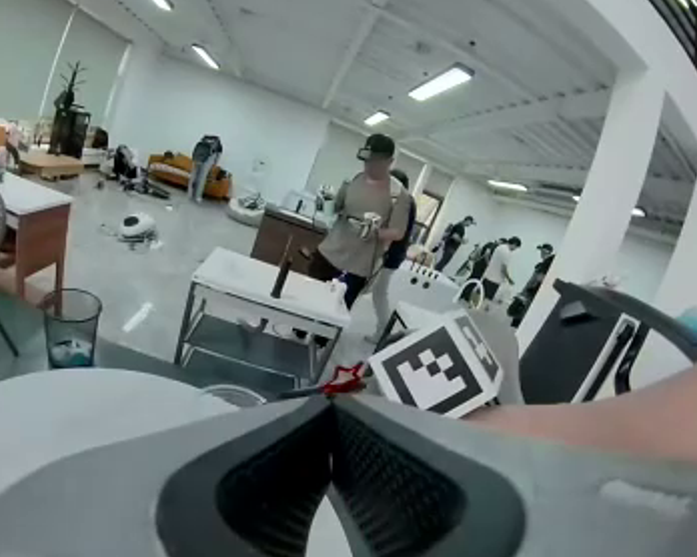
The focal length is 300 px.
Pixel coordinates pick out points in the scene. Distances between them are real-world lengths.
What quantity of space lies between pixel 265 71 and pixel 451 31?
11.743ft

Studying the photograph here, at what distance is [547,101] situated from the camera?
2407mm

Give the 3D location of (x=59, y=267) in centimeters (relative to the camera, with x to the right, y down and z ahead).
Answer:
(-167.6, -2.1, 133.2)

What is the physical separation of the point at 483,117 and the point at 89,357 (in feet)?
14.56

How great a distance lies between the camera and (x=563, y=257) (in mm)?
1545

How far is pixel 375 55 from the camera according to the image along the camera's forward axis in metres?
2.96

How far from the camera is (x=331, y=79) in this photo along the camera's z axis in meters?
4.17

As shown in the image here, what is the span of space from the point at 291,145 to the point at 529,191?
409.1 cm

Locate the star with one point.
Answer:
(345, 383)

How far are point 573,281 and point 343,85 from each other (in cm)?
444.2

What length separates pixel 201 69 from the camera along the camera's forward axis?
13.665 feet

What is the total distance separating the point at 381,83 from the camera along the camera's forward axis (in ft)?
12.25

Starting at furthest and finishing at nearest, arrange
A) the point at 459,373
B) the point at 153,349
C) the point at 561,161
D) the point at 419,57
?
the point at 561,161 → the point at 419,57 → the point at 153,349 → the point at 459,373

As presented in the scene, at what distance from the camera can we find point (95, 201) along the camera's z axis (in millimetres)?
3151

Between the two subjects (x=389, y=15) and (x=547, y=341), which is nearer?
(x=547, y=341)

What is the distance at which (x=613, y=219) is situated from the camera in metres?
1.33

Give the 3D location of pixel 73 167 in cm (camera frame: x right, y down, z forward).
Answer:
(-373.5, -142.6, 300.6)

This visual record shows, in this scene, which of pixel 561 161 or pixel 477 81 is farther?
pixel 561 161
